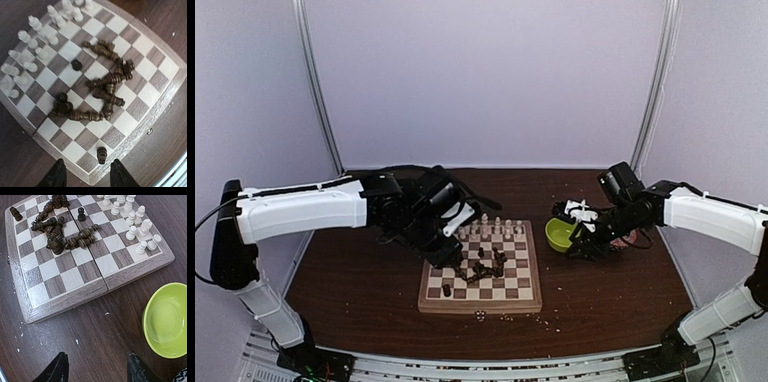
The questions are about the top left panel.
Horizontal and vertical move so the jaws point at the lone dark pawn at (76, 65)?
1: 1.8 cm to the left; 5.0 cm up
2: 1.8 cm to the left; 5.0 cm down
1
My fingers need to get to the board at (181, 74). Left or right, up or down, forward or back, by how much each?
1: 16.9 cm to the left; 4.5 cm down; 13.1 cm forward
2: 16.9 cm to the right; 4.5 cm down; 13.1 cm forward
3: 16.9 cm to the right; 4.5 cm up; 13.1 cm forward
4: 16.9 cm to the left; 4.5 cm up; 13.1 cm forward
3
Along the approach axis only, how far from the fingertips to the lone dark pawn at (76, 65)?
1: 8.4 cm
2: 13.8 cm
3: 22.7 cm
2
